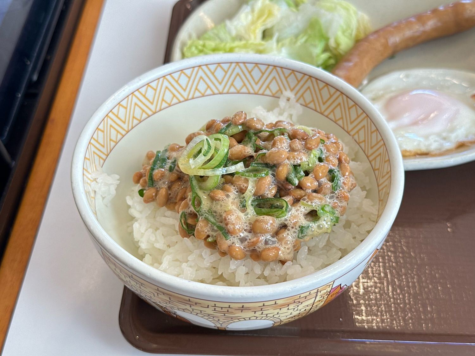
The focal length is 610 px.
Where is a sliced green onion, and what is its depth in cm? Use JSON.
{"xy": [210, 157], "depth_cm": 25.5}
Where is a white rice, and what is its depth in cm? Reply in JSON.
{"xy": [248, 270], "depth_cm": 25.1}
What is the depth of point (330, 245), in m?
0.26
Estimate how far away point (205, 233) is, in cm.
24.3
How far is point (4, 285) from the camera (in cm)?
29.1
